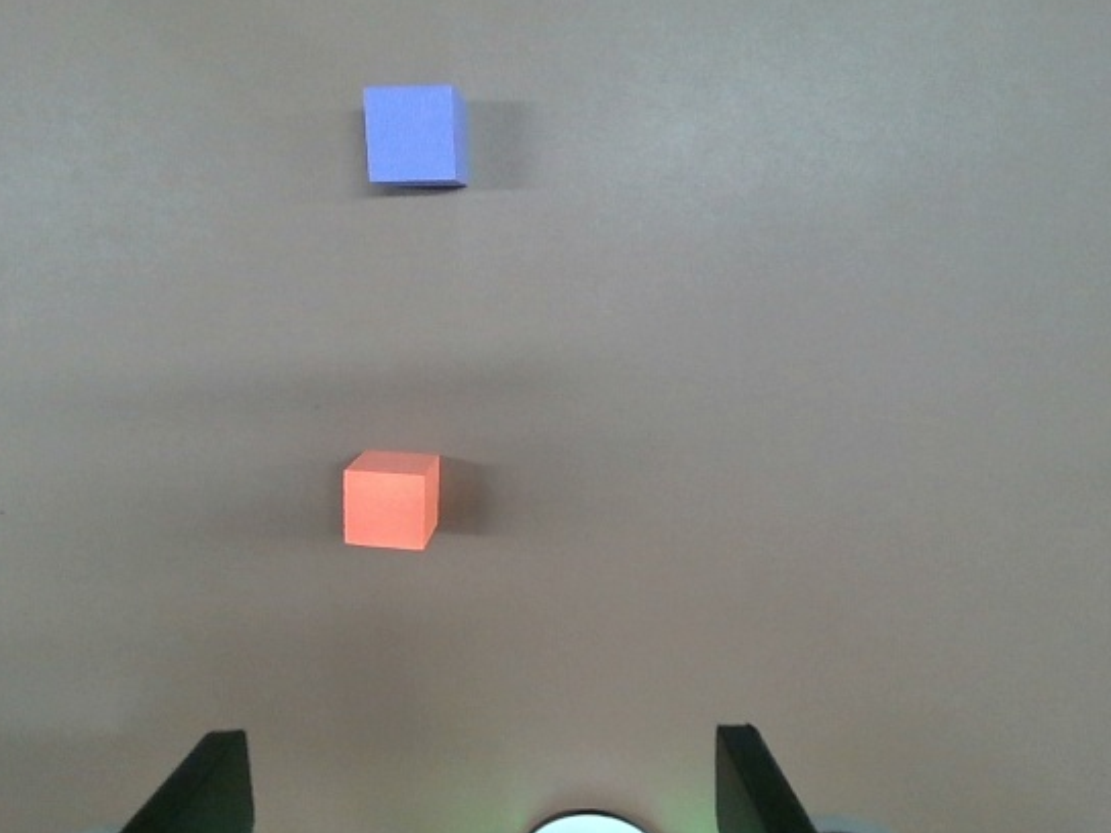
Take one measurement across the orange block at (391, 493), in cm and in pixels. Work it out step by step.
True size ≈ 7.7 cm
Endpoints: (391, 452), (391, 548)
Size in the image = 548 − 452 = 96 px
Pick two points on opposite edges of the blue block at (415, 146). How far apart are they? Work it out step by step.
True size ≈ 6.2 cm
Endpoints: (415, 86), (415, 184)
Size in the image = 184 − 86 = 98 px
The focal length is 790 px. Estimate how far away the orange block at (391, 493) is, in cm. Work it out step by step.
Distance = focal length × true size ÷ size in the image = 790 × 7.7 ÷ 96 = 63.4 cm
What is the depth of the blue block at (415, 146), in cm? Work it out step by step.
Distance = focal length × true size ÷ size in the image = 790 × 6.2 ÷ 98 = 50.0 cm
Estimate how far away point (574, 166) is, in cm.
58.4
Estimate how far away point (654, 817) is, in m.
0.735
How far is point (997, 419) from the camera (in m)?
0.613
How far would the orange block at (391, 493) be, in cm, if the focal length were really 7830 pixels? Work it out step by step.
Distance = focal length × true size ÷ size in the image = 7830 × 7.7 ÷ 96 = 628.0 cm
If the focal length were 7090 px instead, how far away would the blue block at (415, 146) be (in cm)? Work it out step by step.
Distance = focal length × true size ÷ size in the image = 7090 × 6.2 ÷ 98 = 448.6 cm
